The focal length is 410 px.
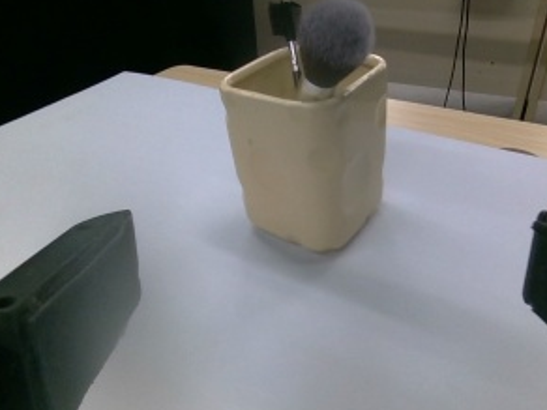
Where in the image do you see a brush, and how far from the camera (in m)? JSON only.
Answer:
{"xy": [332, 42], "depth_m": 0.168}

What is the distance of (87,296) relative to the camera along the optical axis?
0.233 feet

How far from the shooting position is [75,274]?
0.068 meters

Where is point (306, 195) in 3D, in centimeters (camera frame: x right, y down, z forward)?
(1.9, -0.5, 23.2)

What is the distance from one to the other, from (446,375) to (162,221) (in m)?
0.221

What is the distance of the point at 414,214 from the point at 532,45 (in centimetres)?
124.4

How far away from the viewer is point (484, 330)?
20.8 cm

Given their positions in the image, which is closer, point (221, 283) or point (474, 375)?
point (474, 375)

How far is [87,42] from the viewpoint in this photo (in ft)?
3.348

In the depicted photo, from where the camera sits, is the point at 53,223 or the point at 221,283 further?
the point at 53,223

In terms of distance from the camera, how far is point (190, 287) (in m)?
0.260

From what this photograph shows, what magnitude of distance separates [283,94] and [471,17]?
124.6 centimetres

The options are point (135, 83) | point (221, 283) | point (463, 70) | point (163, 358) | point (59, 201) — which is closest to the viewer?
point (163, 358)

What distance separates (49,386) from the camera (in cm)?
6.2

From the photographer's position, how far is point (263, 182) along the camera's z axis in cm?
25.1

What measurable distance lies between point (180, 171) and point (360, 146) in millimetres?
196

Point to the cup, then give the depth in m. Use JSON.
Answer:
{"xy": [308, 156], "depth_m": 0.214}

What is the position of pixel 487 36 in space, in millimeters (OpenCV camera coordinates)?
(679, -534, 1240)

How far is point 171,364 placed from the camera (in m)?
0.219
